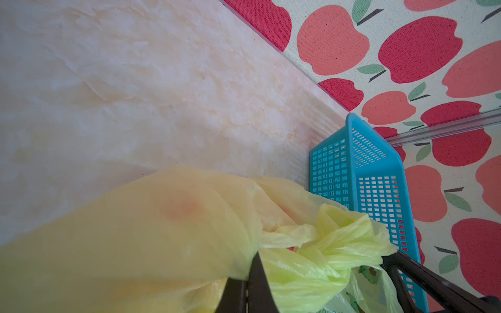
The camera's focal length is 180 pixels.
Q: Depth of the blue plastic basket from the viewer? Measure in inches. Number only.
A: 17.0
